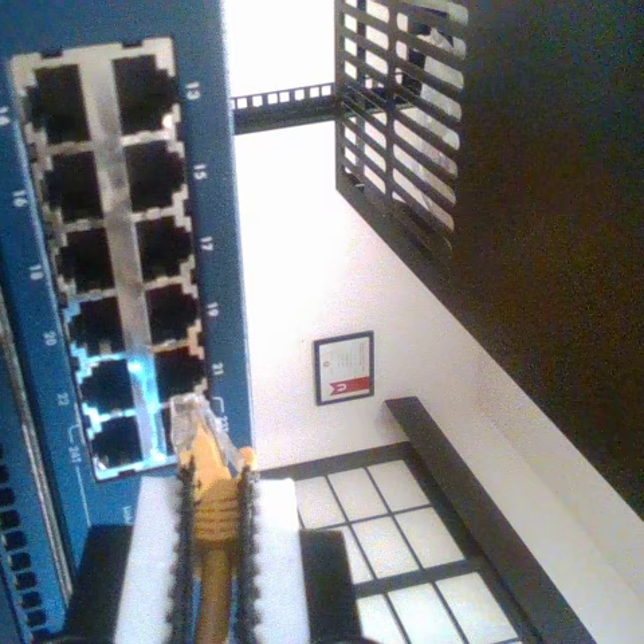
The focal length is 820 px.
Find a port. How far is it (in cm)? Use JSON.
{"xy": [144, 86], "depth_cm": 13.2}
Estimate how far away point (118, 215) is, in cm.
14.1
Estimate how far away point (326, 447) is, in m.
4.622
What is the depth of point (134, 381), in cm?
15.9
